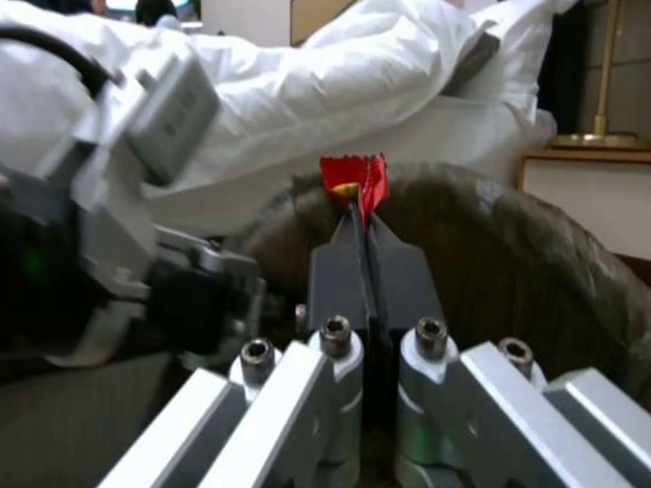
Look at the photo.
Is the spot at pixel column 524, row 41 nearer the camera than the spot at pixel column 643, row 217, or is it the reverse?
the spot at pixel column 643, row 217
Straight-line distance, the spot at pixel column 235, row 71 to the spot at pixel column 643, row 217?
78 centimetres
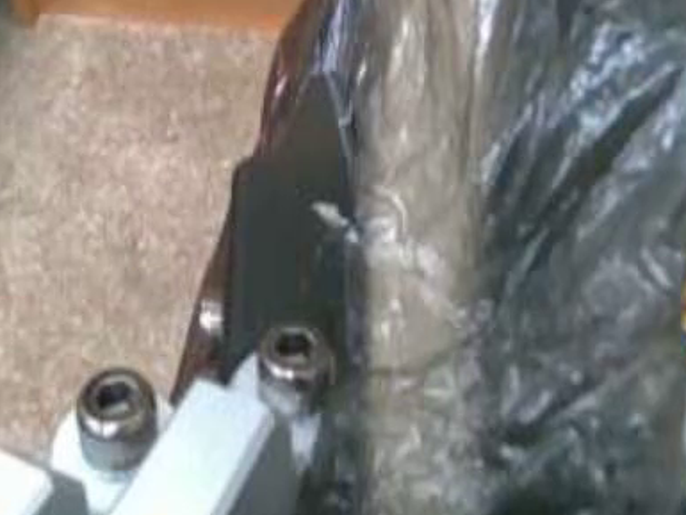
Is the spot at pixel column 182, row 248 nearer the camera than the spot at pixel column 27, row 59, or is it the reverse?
the spot at pixel column 182, row 248
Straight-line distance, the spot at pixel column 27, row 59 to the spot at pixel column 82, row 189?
12 centimetres
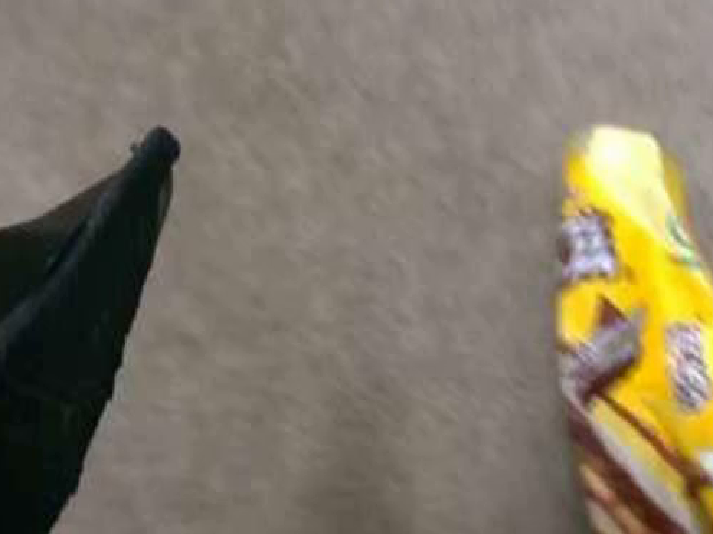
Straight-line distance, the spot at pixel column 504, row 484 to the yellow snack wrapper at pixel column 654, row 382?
5 centimetres
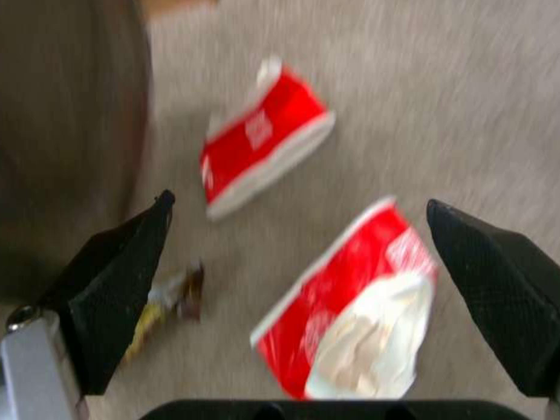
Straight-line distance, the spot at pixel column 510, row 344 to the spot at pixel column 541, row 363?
1 centimetre
